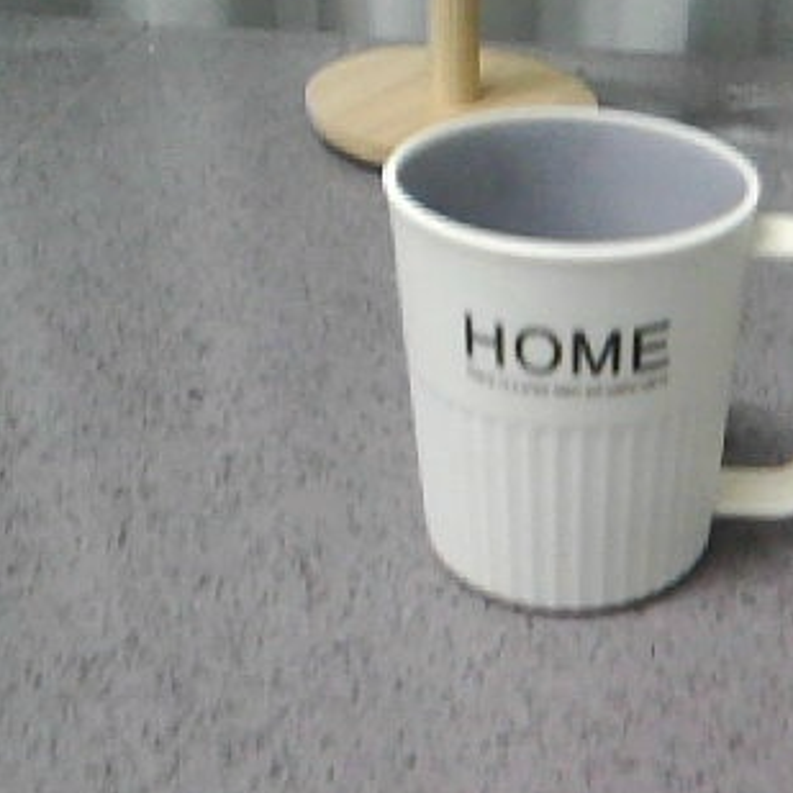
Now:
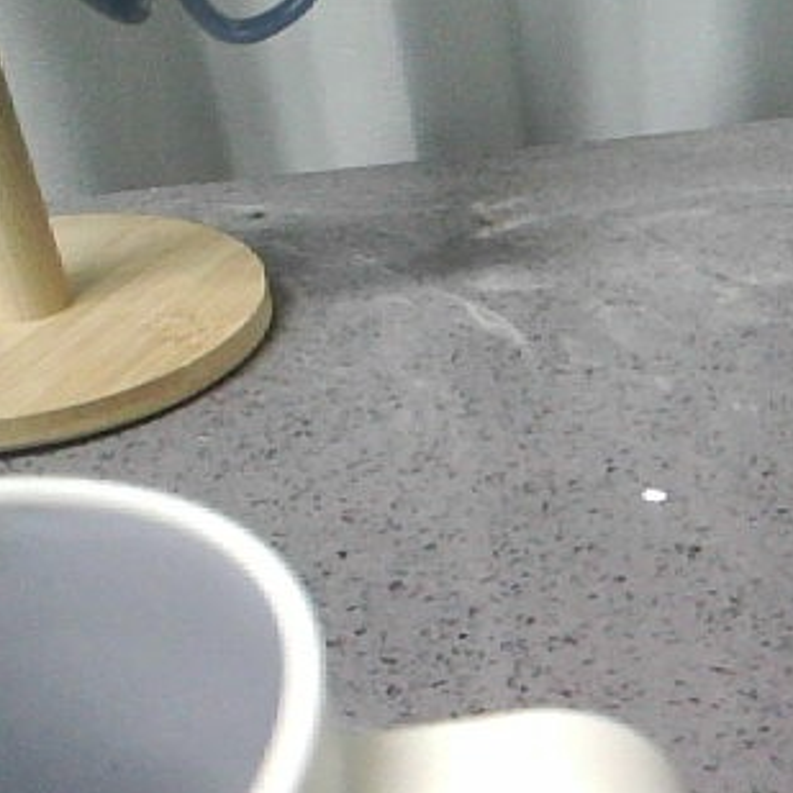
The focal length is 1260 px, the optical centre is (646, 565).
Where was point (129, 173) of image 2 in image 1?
[485, 32]
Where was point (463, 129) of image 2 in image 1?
[720, 37]
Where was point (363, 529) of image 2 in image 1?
hidden
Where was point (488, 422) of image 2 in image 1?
hidden
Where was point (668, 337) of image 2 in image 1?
out of view
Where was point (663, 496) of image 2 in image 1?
out of view
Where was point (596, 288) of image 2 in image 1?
out of view
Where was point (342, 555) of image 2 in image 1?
hidden
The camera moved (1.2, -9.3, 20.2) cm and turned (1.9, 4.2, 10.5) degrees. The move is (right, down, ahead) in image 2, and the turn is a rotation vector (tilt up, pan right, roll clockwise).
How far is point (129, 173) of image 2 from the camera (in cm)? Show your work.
Same point in image 1: (485, 32)
Lens distortion: small
With the camera's turn undone = (485, 32) rotated by (-1.9, -4.2, -10.5) degrees = (302, 119)
Shift in x = 302 − 129 = 173 px
Pixels from centre = 302 − 646 = -344 px
Depth = (focal length × move right − pixels from centre × move ahead) / shift = (1260 × 1.2 − (-344) × 20.2) / 173 = (1512 − (-6948.8)) / 173 = 8460.8 / 173 = 48.9 cm
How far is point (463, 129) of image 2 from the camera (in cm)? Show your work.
Same point in image 1: (720, 37)
Lens distortion: small
With the camera's turn undone = (720, 37) rotated by (-1.9, -4.2, -10.5) degrees = (535, 89)
Shift in x = 535 − 463 = 72 px
Pixels from centre = 535 − 646 = -111 px
Depth = (focal length × move right − pixels from centre × move ahead) / shift = (1260 × 1.2 − (-111) × 20.2) / 72 = (1512 − (-2242.2)) / 72 = 3754.2 / 72 = 52.1 cm
